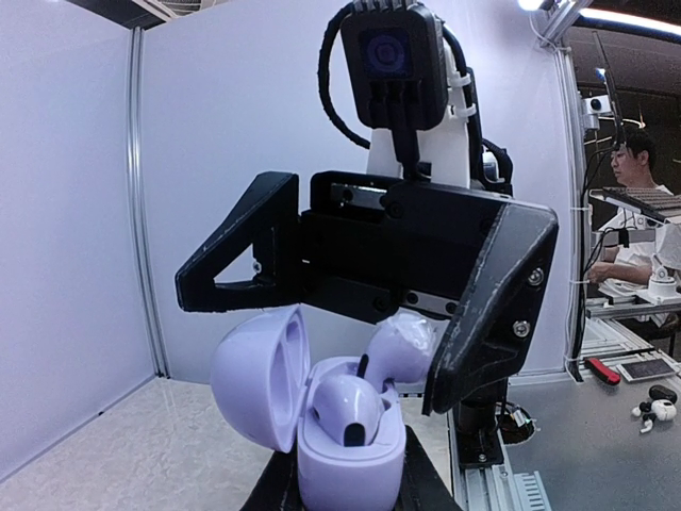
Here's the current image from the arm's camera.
[request] Camera distance of pixel column 100, row 111? No need to be exact. Tell me briefly.
[reply] 73 cm or so.
[request] Do you think pixel column 602, row 460 or pixel column 581, row 224 is closer to the camera? Tell me briefly.
[reply] Closer: pixel column 602, row 460
[request] Which is closest to the camera between pixel column 586, row 479 and pixel column 387, row 283? Answer in a sentence.
[reply] I'd say pixel column 387, row 283.
[request] How far does the camera sit from pixel column 562, row 294? No need to be exact. Tell me briefly.
[reply] Looks like 71 cm.
[request] What depth would a depth sensor at the camera report for pixel column 36, row 86? No need to be exact. Tell me briefly.
[reply] Estimated at 53 cm.
